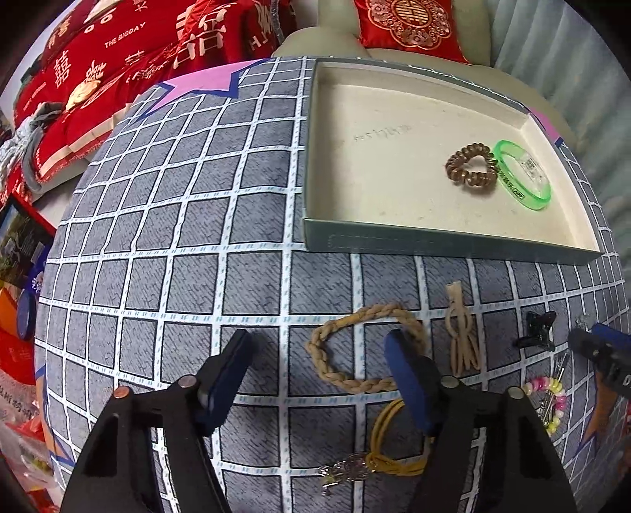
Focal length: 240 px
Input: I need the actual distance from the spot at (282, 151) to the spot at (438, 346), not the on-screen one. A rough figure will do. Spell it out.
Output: seventeen centimetres
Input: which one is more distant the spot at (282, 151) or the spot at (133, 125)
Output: the spot at (133, 125)
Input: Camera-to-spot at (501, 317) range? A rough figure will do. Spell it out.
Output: twelve centimetres
